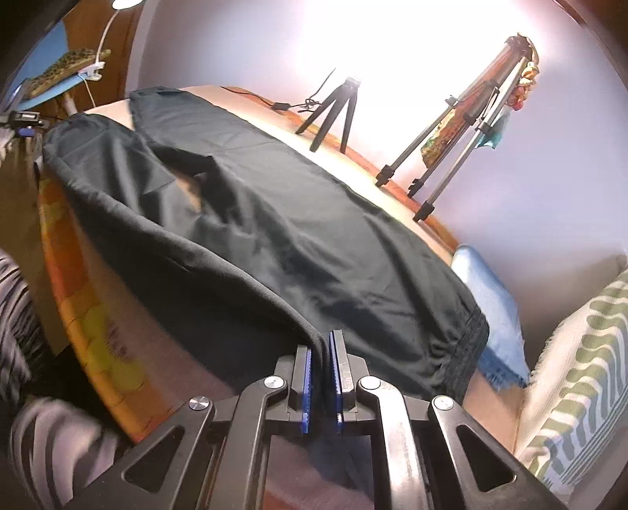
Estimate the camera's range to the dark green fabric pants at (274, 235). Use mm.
264 mm
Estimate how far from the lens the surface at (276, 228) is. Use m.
0.267 m
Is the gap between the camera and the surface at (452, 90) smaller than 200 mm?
No
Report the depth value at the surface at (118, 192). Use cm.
21.6 cm
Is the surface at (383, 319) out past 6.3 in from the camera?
Yes
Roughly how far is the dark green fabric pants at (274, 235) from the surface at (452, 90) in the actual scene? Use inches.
19.9 in
